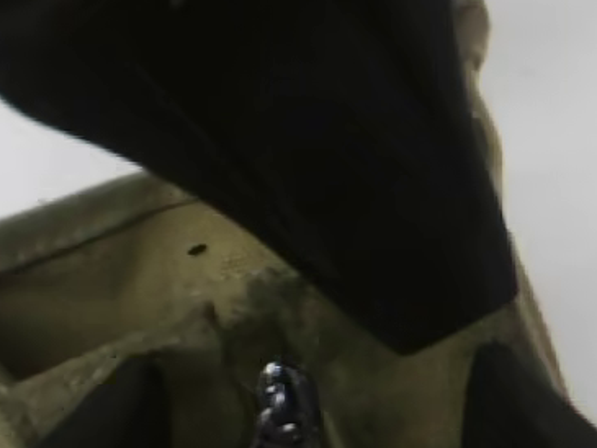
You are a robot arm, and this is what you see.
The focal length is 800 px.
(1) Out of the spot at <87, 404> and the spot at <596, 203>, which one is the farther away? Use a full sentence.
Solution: Of the pair the spot at <87, 404> and the spot at <596, 203>, the one farther out is the spot at <596, 203>.
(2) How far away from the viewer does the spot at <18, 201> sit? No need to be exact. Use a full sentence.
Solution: From where the picture was taken, the spot at <18, 201> is about 33 cm away.
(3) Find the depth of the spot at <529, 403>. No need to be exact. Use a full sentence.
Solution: Along the camera's viewing axis, the spot at <529, 403> is 10 cm out.
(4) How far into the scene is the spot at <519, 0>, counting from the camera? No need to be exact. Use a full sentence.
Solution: In this image, the depth of the spot at <519, 0> is roughly 35 cm.
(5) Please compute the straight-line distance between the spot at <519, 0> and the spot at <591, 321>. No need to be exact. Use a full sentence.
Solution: The actual distance between the spot at <519, 0> and the spot at <591, 321> is close to 14 cm.
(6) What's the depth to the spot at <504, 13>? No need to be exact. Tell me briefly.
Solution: The spot at <504, 13> sits 35 cm from the camera.
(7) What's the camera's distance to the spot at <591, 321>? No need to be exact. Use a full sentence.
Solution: The distance from the camera to the spot at <591, 321> is 32 cm.
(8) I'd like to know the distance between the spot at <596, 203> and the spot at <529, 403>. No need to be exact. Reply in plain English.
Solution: Straight-line distance, the spot at <596, 203> to the spot at <529, 403>: 25 cm.
